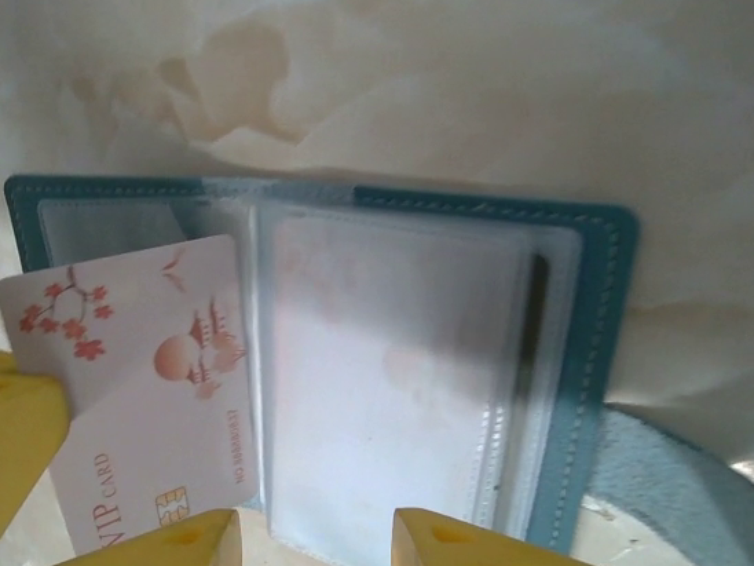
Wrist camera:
end effector to the pale card at pixel (x=142, y=393) axial: 4.2 cm
the pale card at pixel (x=142, y=393) side relative to gripper (left/right): Left
L/R of the card holder at pixel (x=582, y=365) w.r.t. gripper: Right
required vertical TCP shift to the pale card at pixel (x=142, y=393), wrist frame: 0.2 cm up
